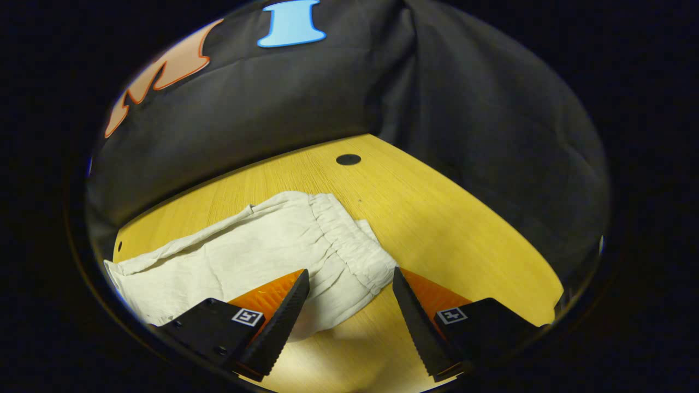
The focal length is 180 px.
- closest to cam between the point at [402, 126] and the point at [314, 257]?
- The point at [402, 126] and the point at [314, 257] differ in depth, and the closer of them is the point at [314, 257].
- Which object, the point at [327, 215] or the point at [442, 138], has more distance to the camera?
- When the point at [327, 215] and the point at [442, 138] are compared by camera distance, the farther is the point at [442, 138].
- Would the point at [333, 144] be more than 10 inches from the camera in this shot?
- yes
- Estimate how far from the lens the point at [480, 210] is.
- The distance between the lens and the point at [480, 210] is 9.3 inches.
